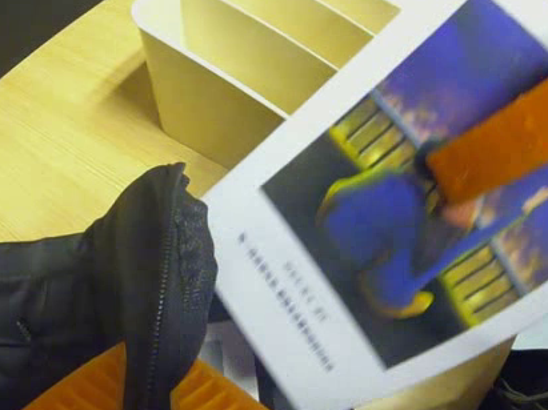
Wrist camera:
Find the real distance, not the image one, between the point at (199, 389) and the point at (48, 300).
253 mm
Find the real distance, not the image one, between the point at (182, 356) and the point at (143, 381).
16 mm
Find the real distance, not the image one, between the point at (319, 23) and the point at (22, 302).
450 mm
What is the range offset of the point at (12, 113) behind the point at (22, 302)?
187 mm
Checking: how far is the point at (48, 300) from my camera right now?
304 mm
